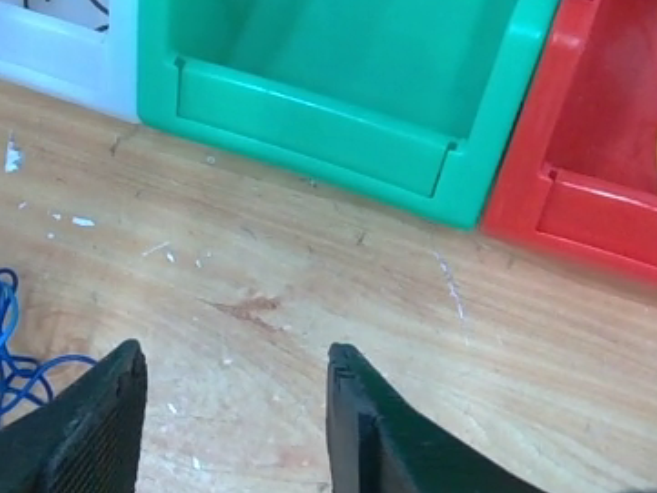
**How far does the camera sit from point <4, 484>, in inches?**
3.0 in

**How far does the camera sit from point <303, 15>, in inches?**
12.1 in

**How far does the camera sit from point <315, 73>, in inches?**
11.8 in

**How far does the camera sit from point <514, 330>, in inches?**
10.6 in

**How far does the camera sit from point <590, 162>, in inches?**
11.0 in

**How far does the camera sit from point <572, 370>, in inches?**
10.4 in

